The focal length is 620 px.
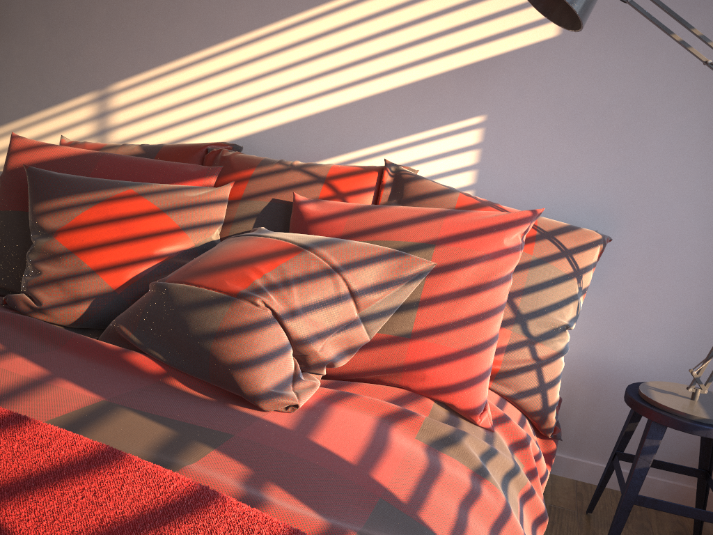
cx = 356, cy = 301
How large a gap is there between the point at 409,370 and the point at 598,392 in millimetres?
1021

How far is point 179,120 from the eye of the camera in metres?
2.47

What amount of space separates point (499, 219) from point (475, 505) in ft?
2.56

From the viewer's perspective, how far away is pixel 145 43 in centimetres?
246

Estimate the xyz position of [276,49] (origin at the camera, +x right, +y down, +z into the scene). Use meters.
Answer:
(-0.30, -0.94, 2.30)

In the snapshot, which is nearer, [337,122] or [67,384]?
[67,384]

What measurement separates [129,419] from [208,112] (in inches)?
64.9

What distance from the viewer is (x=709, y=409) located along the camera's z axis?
1625 mm

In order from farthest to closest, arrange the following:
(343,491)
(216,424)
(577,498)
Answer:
1. (577,498)
2. (216,424)
3. (343,491)

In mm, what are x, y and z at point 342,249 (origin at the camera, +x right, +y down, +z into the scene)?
(-33, -125, 1485)

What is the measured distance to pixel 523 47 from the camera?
204 centimetres

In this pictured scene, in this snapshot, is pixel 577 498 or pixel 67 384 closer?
pixel 67 384

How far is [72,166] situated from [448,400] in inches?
56.3

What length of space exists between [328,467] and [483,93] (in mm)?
1520

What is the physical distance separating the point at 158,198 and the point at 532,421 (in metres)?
1.27

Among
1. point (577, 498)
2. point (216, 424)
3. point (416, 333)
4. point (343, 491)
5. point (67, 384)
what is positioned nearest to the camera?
point (343, 491)

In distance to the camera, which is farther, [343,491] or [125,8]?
[125,8]

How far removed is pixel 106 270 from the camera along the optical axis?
5.43 ft

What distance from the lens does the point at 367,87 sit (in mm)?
2218

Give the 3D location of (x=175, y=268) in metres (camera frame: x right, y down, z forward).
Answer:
(-0.51, -0.09, 1.74)

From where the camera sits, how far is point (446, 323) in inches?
58.6

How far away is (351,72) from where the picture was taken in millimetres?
2226

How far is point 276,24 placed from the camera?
228 cm
